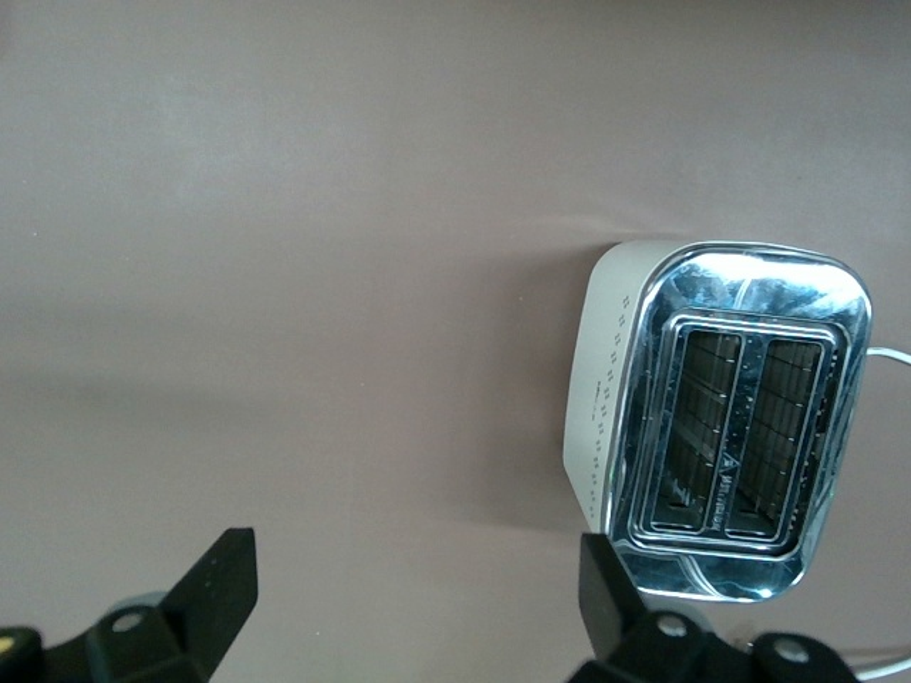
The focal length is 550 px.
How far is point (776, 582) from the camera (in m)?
0.378
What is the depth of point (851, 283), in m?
0.342
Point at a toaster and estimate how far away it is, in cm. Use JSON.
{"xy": [722, 349], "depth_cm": 36.1}
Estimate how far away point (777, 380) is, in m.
0.381
